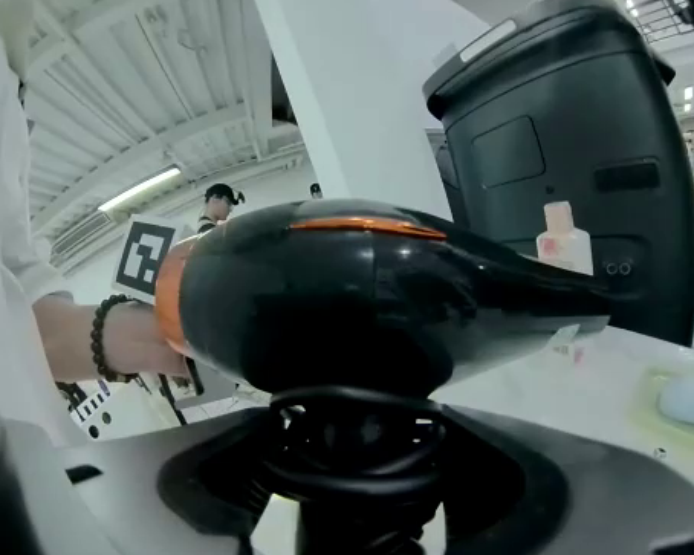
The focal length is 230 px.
how far away is pixel column 190, row 141 from the camera in this shot
A) 8.503 meters B) 15.942 meters C) 2.419 meters D) 4.535 meters
Answer: C
Please tell me whether pixel column 460, row 367 or pixel column 549, row 136 is farther from the camera.
A) pixel column 549, row 136 B) pixel column 460, row 367
Answer: A
Between pixel column 471, row 274 and pixel column 466, row 340, what's the distance?
A) 0.047 meters B) 0.177 meters C) 0.092 meters D) 0.025 meters
Answer: D
Tell me how far into the scene pixel column 217, row 149 sits, measured from the camera.
A) 3.003 meters B) 5.760 meters C) 11.050 meters D) 21.197 meters
Answer: A
Find the distance between pixel column 413, row 115 and the camera.
A) 0.274 meters B) 0.152 meters C) 0.883 meters D) 0.491 meters
Answer: D
From the viewpoint of this shot, is pixel column 471, row 274 under 0.15 meters away?
A) No B) Yes
Answer: B
Is distance camera to pixel column 466, row 340 smaller than 0.2 meters?
A) No B) Yes
Answer: B
